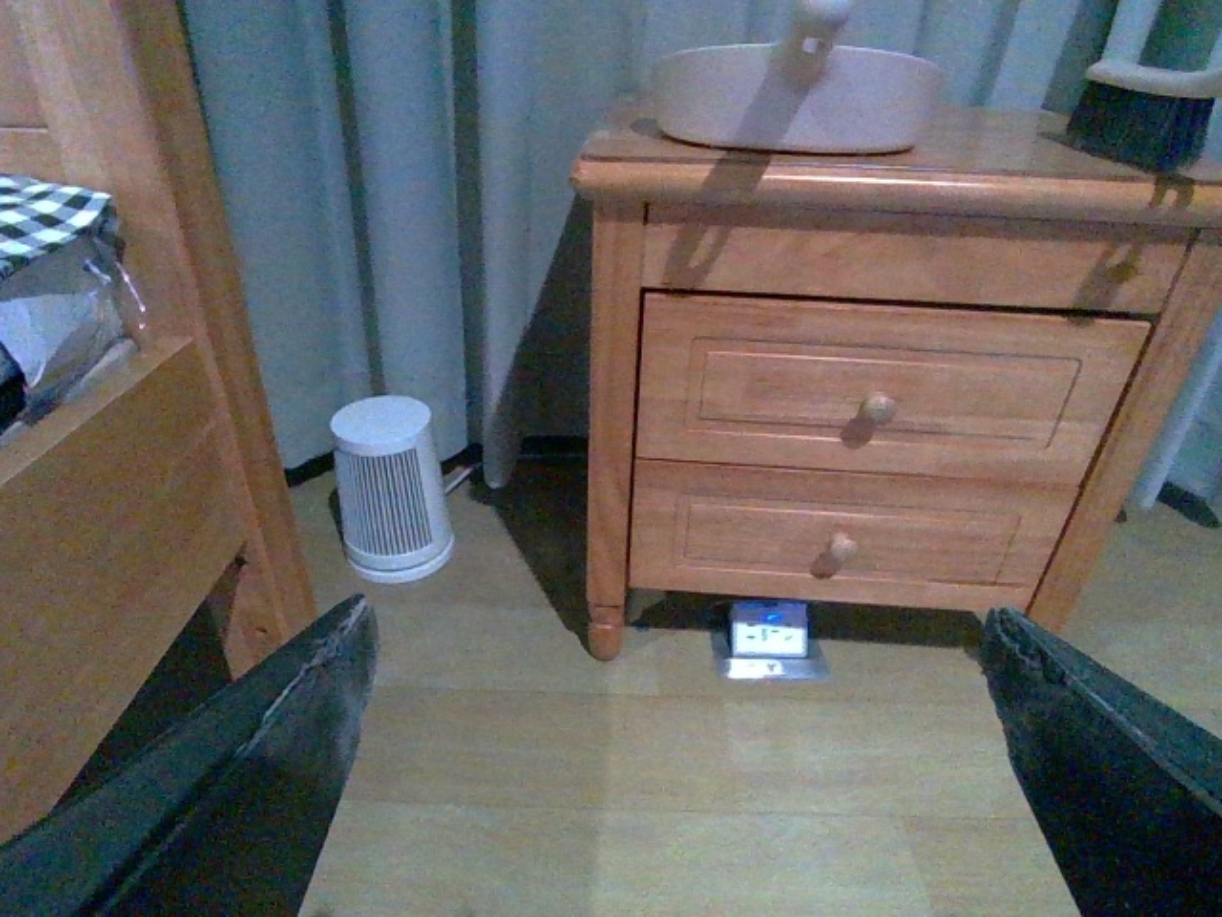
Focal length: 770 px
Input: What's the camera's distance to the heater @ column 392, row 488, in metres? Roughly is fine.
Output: 0.85 metres
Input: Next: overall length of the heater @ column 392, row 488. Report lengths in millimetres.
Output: 219 millimetres
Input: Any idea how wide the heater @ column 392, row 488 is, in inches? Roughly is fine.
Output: 5 inches
